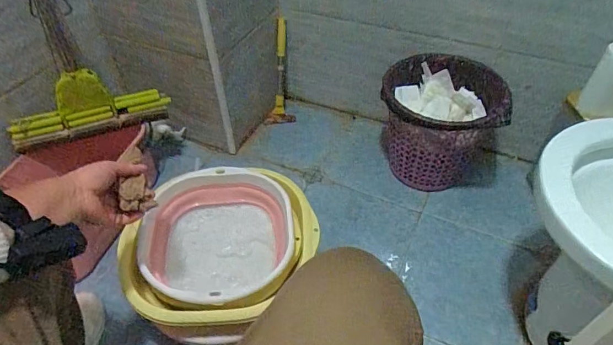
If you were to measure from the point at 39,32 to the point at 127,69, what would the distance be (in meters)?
0.257

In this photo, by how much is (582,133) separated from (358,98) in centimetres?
67.5

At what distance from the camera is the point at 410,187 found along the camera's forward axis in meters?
1.072

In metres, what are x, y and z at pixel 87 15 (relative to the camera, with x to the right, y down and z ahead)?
(-0.541, -0.388, 1.030)

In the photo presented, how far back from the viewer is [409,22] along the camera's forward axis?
1.053 metres

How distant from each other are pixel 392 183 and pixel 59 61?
0.822 metres

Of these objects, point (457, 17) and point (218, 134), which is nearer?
point (457, 17)

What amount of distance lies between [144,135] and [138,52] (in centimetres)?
22.8

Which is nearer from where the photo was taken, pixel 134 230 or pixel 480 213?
pixel 134 230

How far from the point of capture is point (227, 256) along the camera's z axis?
0.815 meters

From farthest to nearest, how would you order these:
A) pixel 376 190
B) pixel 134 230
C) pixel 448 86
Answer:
pixel 376 190
pixel 448 86
pixel 134 230

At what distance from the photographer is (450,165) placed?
100.0 cm

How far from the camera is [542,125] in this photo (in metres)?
1.069

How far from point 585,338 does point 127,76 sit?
1.139 meters

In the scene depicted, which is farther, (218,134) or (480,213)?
(218,134)

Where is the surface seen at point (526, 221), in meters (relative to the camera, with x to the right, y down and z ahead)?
(0.527, 0.117, 0.996)

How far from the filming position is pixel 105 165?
55.4cm

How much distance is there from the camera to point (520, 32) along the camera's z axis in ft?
3.305

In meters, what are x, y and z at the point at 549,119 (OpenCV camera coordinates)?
(0.613, -0.133, 1.049)

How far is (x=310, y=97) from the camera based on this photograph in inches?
53.68

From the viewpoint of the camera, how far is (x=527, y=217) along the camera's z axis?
1.004 meters

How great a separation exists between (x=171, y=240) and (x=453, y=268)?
61.3 cm

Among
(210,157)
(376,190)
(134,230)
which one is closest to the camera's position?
(134,230)
